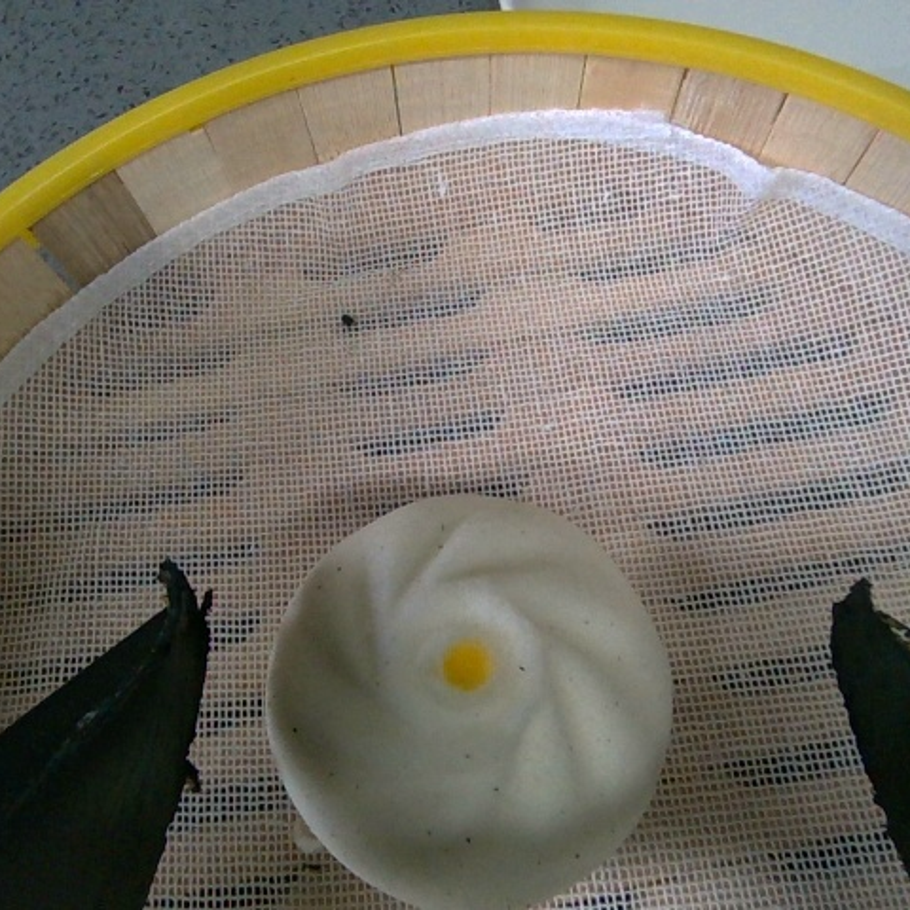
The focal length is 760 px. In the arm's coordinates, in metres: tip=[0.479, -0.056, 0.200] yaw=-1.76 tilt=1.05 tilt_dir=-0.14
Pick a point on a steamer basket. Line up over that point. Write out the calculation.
Steamer basket: at (285, 112)
Spot straight below the gripper: (509, 625)
Offset right in the image ≈ -0.038 m
Offset up in the image ≈ 0.091 m
Image right, in the arm's axes = (cos(yaw), sin(yaw)) = (cos(-1.76), sin(-1.76)) = (-0.188, -0.982)
Image up, in the arm's axes = (-sin(yaw), cos(yaw)) = (0.982, -0.188)
Move = offset right × image right + offset up × image up = -0.038 × (-0.188, -0.982) + 0.091 × (0.982, -0.188) = (0.097, 0.020) m
Target = tip + move = (0.479, -0.056) + (0.097, 0.020) = (0.576, -0.036) m
Distance to move = √(0.097² + 0.020²) = 0.099 m
Already lined up (within 0.02 m)? 0.099 ≥ 0.02, so no
